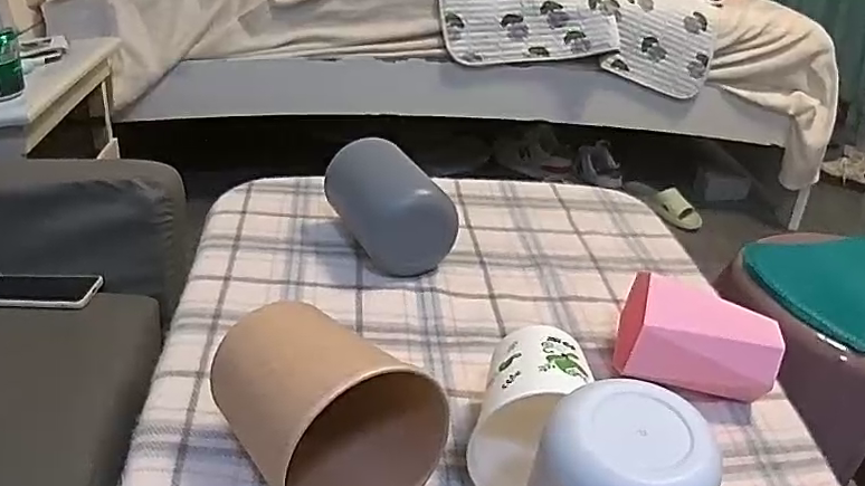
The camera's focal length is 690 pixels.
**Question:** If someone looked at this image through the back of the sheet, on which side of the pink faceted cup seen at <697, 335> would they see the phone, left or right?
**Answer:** right

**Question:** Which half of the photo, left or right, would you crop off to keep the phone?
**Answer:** right

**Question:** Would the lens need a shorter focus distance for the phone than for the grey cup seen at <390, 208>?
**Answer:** no

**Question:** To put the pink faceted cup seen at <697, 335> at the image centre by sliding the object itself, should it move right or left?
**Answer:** left

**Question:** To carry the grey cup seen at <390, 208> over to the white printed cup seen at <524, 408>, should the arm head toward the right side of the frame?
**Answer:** yes

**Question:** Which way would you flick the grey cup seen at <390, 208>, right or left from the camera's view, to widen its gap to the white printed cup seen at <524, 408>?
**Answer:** left

